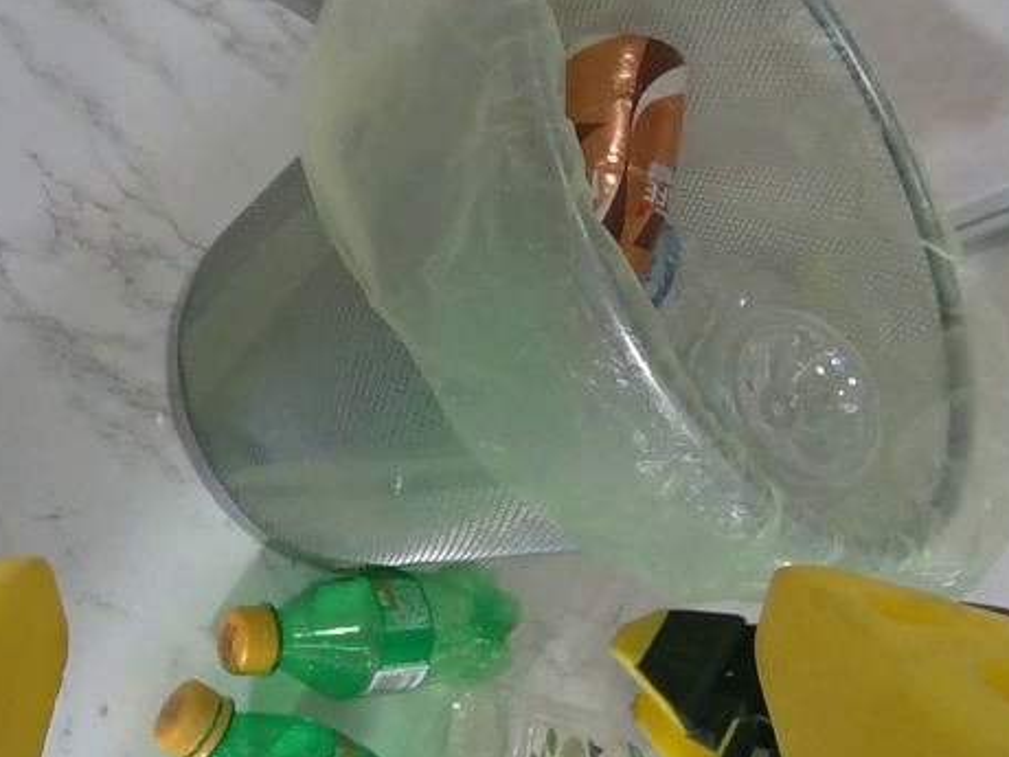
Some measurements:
[request] A list of the two items meant to run from left to right was accidentally written right to left. Which item heads that mistaken list, the yellow cap at <194, 720> or the barcode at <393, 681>?
[reply] The barcode
[request] Would the left-right distance between the yellow cap at <194, 720> and the barcode start shrinking if the yellow cap at <194, 720> rolled toward the left of the picture?
[reply] No
